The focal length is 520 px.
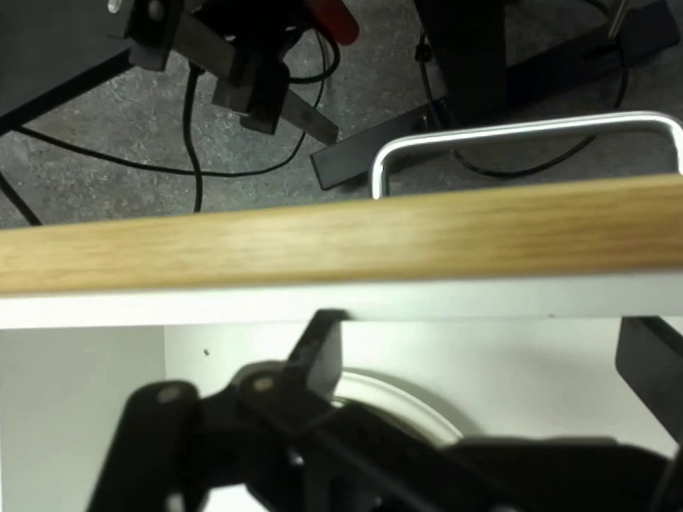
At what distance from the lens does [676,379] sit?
0.405 ft

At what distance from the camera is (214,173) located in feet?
3.499

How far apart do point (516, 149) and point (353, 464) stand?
90.8cm

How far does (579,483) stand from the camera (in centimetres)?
8.4

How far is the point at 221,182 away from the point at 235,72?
83.6 cm

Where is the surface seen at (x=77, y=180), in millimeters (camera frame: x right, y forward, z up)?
(-585, 1199, 169)

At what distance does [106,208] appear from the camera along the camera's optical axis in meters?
1.175

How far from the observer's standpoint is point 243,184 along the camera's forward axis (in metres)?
1.079

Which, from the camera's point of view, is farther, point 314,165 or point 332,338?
point 314,165

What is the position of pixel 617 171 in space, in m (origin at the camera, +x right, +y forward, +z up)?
(0.470, 0.862, 0.144)

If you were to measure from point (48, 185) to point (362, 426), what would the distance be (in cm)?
132.5

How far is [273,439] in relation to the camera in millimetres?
113

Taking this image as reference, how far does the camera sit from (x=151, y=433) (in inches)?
3.86

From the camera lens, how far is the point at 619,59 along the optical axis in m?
0.821

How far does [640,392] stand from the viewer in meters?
0.141

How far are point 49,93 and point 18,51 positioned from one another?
0.091ft

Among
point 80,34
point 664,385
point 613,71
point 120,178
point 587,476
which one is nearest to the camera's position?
point 587,476

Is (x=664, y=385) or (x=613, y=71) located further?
(x=613, y=71)

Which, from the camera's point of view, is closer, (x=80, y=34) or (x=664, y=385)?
(x=664, y=385)

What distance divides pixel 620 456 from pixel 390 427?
0.041m

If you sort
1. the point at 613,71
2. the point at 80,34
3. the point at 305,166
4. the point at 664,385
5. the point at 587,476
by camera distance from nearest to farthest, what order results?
1. the point at 587,476
2. the point at 664,385
3. the point at 80,34
4. the point at 613,71
5. the point at 305,166

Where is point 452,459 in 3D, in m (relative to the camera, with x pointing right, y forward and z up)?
(0.018, 0.083, -0.033)

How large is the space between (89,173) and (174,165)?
8.47 inches
